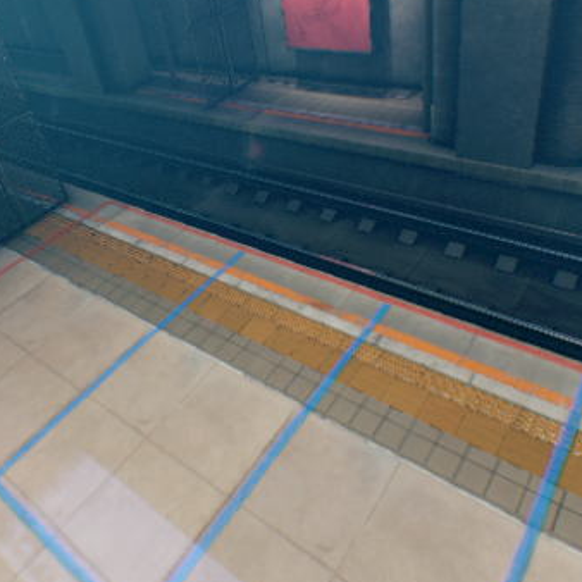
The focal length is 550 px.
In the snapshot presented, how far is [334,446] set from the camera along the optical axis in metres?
7.38

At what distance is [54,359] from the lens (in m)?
9.07

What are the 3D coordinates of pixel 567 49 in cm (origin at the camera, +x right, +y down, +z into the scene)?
(491, -438, 992)

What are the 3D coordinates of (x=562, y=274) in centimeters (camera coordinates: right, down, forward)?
(493, -39, 1073)

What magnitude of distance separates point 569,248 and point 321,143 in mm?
6055

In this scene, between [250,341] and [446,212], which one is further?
[446,212]

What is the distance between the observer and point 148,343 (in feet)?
29.8

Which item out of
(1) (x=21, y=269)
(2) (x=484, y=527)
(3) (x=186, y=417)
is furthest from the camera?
(1) (x=21, y=269)

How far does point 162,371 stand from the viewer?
28.3 ft

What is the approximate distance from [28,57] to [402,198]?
20.2m

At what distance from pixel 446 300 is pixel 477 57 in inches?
184

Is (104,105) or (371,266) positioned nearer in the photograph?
(371,266)

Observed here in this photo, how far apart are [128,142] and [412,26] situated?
10.1 metres

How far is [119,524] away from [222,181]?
33.2ft

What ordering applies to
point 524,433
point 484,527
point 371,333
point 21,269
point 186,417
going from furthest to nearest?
point 21,269
point 371,333
point 186,417
point 524,433
point 484,527

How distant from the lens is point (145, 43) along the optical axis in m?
19.3

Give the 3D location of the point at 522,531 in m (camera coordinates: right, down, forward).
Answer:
(2.39, 2.46, 6.45)

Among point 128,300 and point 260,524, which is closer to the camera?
point 260,524

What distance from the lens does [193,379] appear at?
8417 millimetres

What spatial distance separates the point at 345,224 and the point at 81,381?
6.92 metres

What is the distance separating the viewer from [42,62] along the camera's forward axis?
22620 mm

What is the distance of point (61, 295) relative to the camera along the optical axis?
33.7 feet

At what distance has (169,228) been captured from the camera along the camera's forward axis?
1157 cm
